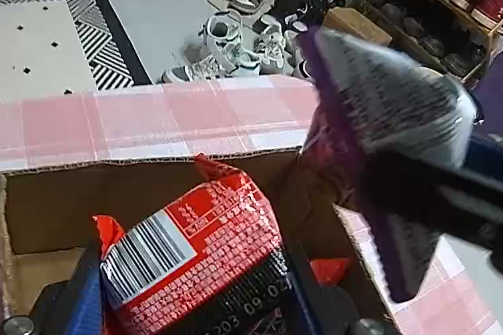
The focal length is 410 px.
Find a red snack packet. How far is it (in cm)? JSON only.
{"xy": [196, 273], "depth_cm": 10.6}
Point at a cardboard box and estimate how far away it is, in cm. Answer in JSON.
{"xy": [44, 210], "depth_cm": 28.0}
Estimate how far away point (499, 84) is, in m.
1.319
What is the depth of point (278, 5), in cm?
192.9
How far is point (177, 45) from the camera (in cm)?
156.2
